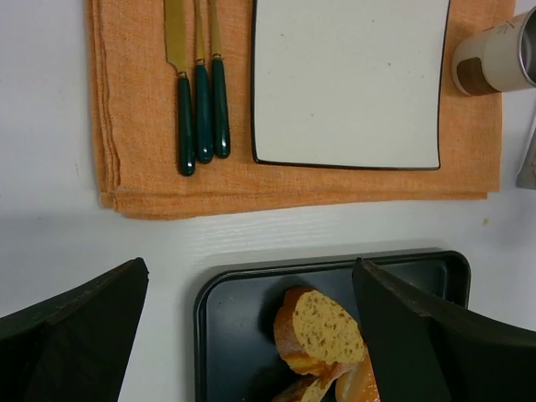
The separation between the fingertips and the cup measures 35.1cm.
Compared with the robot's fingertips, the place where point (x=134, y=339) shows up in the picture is lower.
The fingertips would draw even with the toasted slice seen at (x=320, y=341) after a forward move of 5.7cm.
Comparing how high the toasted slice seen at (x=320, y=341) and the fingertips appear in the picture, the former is lower.
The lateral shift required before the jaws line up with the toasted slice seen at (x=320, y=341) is 6.2cm right.
